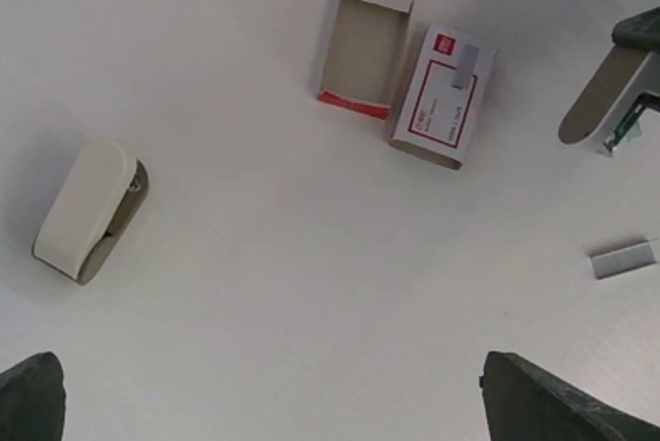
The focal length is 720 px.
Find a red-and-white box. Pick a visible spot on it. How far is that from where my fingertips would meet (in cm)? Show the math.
Where the fingertips would meet: pixel (273, 371), depth ≈ 14.9 cm
Red-and-white box: pixel (436, 122), depth ≈ 36.3 cm
Ahead = object depth - fingertip depth = 36.3 - 14.9 = 21.4 cm
Right of the fingertips ≈ 7.9 cm
Down from the fingertips ≈ -10.1 cm
Distance = sqrt(ahead^2 + right^2 + down^2) = sqrt(21.4^2 + 7.9^2 + (-10.1)^2) = 24.9 cm
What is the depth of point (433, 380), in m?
0.355
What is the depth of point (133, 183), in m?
0.345
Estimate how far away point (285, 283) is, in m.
0.354
